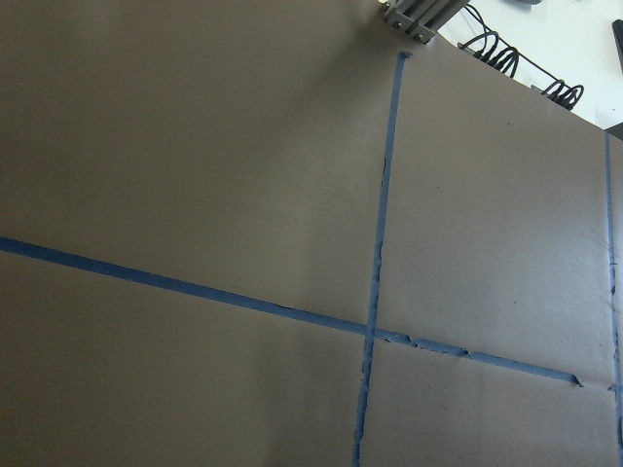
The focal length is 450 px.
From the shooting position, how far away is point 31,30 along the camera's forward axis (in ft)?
1.229

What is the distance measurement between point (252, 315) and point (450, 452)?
25.4 centimetres

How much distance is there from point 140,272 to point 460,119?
43.2 cm

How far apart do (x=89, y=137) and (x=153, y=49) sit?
0.352 ft

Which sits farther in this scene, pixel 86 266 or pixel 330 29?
pixel 330 29

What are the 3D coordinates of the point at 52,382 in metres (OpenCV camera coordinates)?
(-0.189, 0.107, 0.328)

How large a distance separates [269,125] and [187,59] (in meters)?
0.098

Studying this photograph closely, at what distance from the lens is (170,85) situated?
41.8 centimetres

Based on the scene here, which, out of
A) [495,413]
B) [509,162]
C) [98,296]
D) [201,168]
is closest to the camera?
[98,296]

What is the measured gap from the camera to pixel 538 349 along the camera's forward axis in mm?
553

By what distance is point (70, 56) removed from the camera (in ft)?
1.260

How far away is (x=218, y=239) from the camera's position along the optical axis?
1.332 feet

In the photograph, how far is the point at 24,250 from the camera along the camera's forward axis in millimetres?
339

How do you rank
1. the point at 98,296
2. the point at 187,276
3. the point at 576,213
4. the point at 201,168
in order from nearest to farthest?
the point at 98,296 → the point at 187,276 → the point at 201,168 → the point at 576,213

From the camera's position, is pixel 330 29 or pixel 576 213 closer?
pixel 330 29

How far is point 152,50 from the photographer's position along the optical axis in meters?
0.417

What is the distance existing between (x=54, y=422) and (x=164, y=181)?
0.204 meters

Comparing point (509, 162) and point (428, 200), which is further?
point (509, 162)

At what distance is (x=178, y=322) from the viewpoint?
14.78 inches

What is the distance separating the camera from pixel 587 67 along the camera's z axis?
88.9cm

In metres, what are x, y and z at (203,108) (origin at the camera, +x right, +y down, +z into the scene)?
(-0.102, -0.121, 0.428)

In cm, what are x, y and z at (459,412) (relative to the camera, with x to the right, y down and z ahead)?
(15.7, 18.7, 48.1)

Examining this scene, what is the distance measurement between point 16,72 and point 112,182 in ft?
0.374
